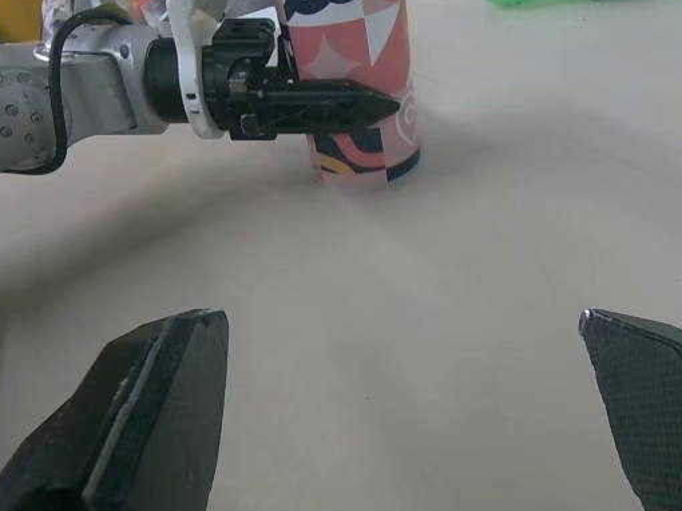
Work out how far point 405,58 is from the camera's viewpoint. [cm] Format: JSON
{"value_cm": 27.6}
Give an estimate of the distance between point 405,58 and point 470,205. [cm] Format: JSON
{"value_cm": 8.4}
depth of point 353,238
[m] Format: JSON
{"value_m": 0.275}
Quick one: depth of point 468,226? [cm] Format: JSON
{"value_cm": 26.4}
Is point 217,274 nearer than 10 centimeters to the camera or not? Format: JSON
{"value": false}
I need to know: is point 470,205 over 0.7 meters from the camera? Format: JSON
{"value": false}
